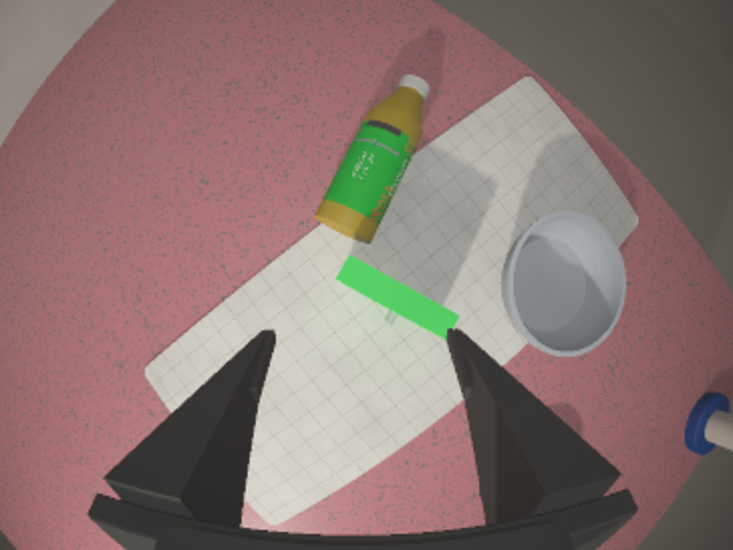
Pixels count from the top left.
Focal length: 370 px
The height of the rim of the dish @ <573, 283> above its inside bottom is 0.045 m.
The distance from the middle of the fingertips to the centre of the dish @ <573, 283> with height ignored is 0.188 m.
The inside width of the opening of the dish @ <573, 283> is 0.121 m.
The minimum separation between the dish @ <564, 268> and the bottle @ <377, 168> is 0.112 m.
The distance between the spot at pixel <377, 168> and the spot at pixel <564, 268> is 0.214 m.
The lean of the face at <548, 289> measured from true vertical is 90°.
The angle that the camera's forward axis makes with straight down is 2°.
